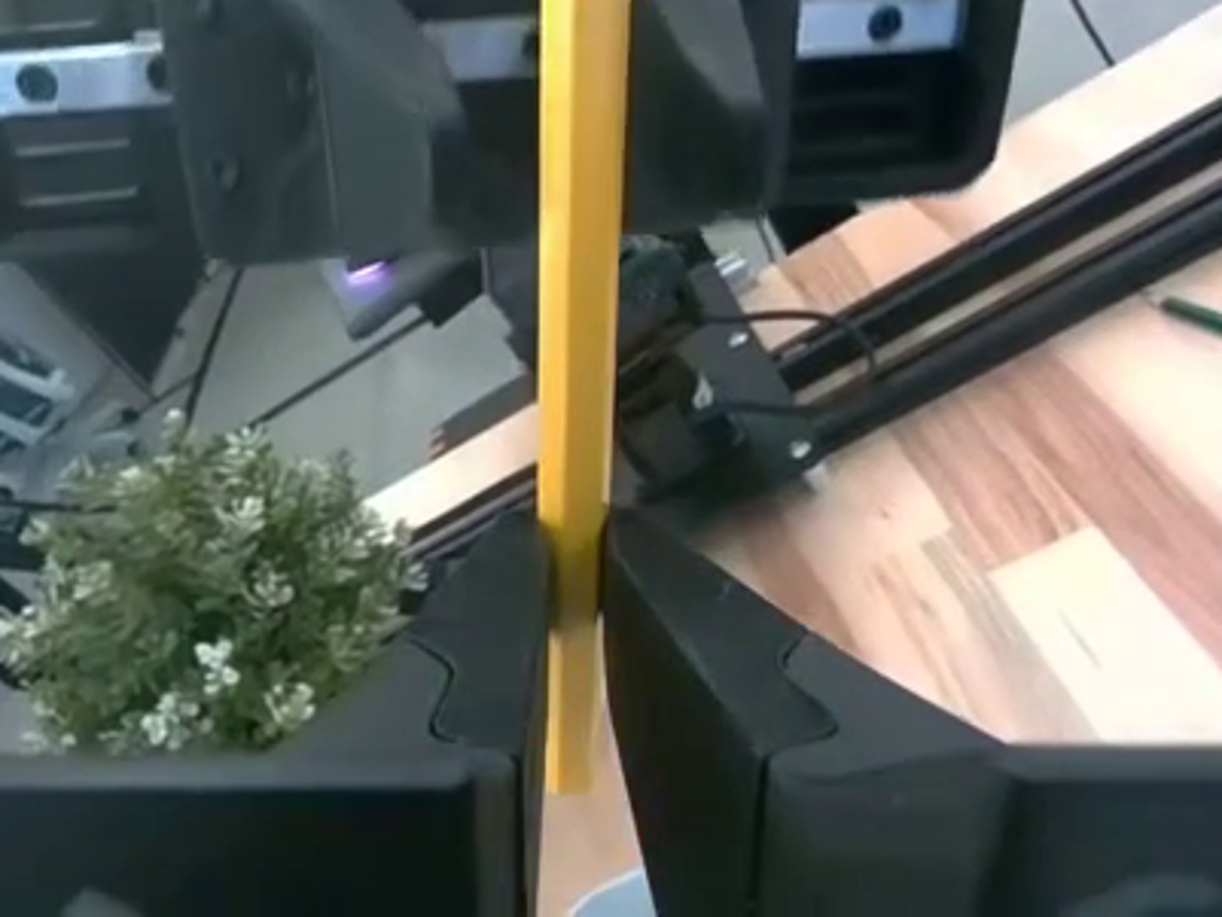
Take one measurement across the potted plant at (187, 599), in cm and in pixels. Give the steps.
True size ≈ 15.5 cm
Endpoints: (29, 697), (362, 493)
Apparent size = √((362 − 29)² + (697 − 493)²) = 391 px
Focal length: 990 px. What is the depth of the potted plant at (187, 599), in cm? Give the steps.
Depth = focal length × true size ÷ apparent size = 990 × 15.5 ÷ 391 = 39.2 cm
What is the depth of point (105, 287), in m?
3.67
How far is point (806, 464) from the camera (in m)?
0.46
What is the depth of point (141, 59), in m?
0.16
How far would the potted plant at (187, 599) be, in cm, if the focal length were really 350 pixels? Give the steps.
Depth = focal length × true size ÷ apparent size = 350 × 15.5 ÷ 391 = 13.9 cm
